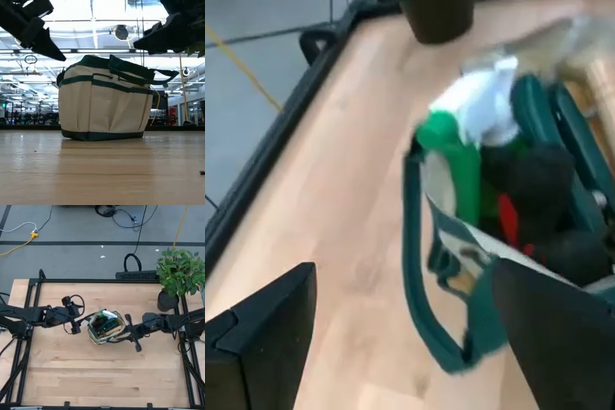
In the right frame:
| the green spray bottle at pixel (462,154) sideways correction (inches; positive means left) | -1.5 |
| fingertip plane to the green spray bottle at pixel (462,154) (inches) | 3.3 |
